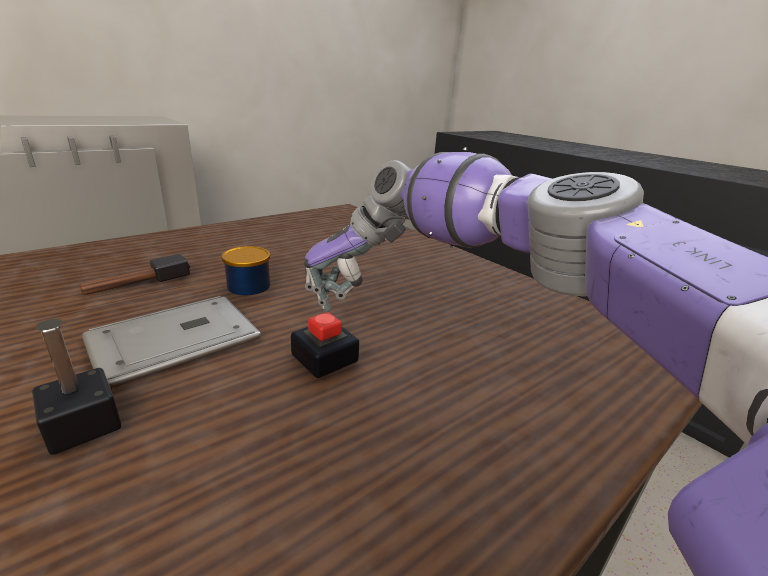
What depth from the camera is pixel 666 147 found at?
203.1 cm

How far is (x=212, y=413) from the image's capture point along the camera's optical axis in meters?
0.601

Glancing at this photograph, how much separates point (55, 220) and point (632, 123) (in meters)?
2.521

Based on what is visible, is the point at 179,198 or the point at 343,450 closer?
the point at 343,450

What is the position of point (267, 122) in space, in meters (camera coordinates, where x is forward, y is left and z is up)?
(2.155, 0.606, 0.861)

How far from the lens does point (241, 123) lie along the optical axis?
2.073 metres

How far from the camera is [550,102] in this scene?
2.407m

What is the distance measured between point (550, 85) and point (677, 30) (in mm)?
623

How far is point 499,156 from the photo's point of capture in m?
2.071

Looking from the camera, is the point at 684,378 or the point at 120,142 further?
the point at 120,142

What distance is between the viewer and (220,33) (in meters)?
1.868

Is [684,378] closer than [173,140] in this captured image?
Yes

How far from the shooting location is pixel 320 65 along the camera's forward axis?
7.295 ft

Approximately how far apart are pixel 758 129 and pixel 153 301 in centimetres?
237.4

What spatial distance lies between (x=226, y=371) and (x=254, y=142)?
1763 mm

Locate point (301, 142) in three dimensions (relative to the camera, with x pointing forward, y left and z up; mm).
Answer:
(2320, 462, 815)

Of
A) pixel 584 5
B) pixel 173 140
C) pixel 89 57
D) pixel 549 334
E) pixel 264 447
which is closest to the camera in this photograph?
pixel 264 447

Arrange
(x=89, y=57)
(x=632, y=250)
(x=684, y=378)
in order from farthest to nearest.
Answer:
(x=89, y=57) > (x=632, y=250) > (x=684, y=378)

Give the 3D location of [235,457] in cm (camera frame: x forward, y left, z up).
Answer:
(53.5, 19.2, -21.9)

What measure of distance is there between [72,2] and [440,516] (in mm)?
2074

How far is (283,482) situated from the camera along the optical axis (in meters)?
0.506

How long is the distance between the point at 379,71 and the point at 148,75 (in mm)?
1268

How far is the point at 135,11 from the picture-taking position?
165.1 cm
